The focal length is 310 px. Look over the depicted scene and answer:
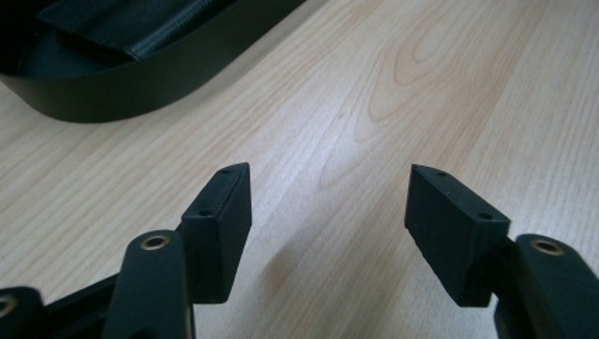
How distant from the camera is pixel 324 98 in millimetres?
164

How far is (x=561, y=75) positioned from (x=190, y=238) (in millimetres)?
195

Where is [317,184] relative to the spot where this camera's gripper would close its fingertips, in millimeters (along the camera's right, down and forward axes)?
(-2, -1, 22)

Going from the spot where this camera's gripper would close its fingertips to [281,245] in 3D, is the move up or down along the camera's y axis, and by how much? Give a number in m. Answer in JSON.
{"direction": "down", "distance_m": 0.023}

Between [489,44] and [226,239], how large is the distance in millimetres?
185

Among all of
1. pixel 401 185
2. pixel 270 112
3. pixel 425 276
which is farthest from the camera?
pixel 270 112

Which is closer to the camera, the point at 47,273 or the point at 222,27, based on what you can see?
the point at 47,273

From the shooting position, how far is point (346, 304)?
10.8cm

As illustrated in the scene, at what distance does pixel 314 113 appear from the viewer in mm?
158

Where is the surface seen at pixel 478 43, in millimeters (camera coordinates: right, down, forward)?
(104, -74, 177)

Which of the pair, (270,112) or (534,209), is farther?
(270,112)

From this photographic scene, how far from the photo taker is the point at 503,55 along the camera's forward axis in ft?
0.559

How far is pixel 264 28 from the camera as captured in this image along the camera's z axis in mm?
194

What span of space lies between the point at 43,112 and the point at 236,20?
119 mm

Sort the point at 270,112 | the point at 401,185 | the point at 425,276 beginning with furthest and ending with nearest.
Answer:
the point at 270,112 → the point at 401,185 → the point at 425,276

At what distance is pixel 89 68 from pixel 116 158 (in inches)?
3.36

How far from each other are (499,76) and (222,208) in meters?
0.163

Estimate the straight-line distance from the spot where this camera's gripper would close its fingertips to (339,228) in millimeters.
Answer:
20

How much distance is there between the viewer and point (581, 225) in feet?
0.382

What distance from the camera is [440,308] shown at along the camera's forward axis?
4.14 inches

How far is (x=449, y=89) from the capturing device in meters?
0.159

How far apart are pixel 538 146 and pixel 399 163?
0.208 ft

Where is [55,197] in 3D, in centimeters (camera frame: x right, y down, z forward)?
(-11.5, 1.3, 14.3)

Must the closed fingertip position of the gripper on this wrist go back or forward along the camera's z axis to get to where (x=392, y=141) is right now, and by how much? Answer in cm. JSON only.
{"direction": "forward", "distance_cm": 3.1}

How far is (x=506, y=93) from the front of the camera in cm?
15.5

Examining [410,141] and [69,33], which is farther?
[69,33]

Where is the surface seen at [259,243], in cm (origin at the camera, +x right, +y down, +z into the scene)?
(-1.6, 3.0, 12.3)
